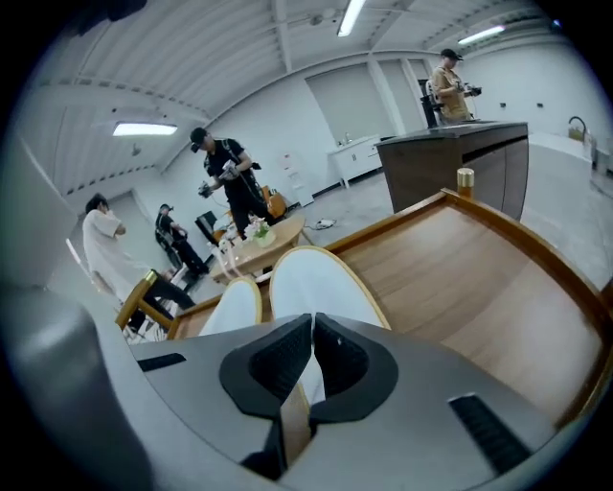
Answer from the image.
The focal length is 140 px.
Question: How far is pixel <365, 164> from where the picture was taken?
Answer: 2.55 m.

Question: How distant is pixel <314, 138> from pixel <365, 164>?
Answer: 1.17 m.

Question: Estimate the distance from the camera to pixel <266, 122>.
Answer: 2.33 m.

